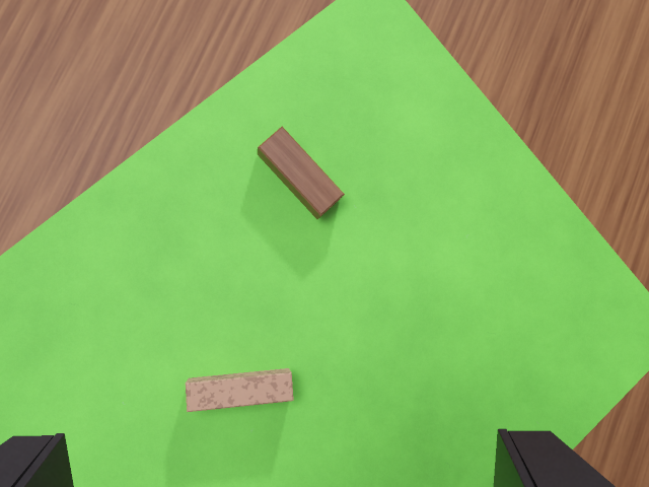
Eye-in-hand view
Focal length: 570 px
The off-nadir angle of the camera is 10°.
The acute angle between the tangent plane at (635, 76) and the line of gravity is 90°.
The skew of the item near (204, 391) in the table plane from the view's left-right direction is 5°.
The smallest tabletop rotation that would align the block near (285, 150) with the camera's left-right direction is 47°.
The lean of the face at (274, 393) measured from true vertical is 90°.
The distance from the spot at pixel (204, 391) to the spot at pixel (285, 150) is 155 mm.
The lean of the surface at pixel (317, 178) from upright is 90°.
